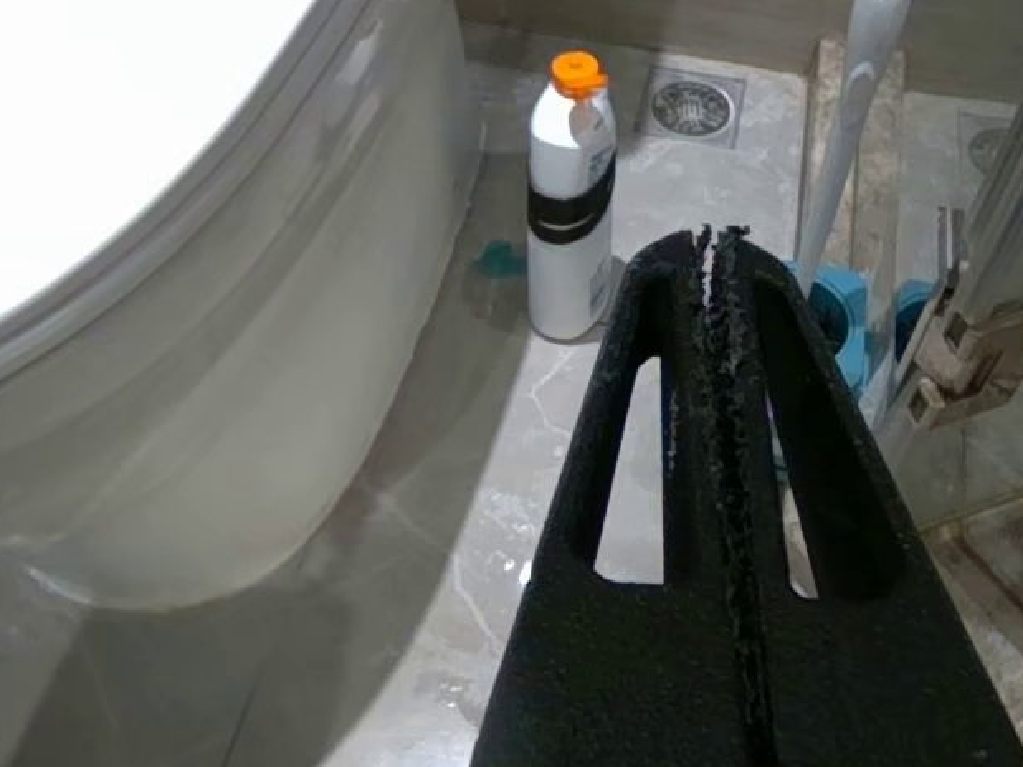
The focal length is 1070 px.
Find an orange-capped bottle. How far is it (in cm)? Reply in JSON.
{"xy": [570, 197], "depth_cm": 73.6}
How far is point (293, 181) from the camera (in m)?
0.47
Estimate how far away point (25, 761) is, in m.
0.66
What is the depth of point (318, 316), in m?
0.65
